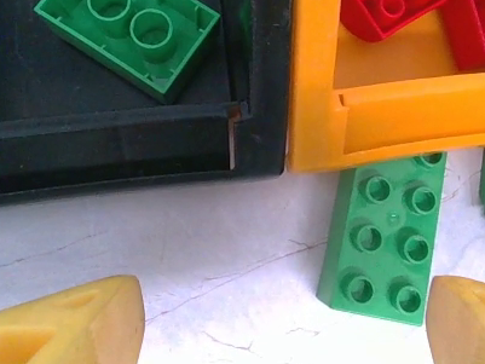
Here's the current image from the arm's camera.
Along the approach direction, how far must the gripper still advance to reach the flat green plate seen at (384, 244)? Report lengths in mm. 53 mm
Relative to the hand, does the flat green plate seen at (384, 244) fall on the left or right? right
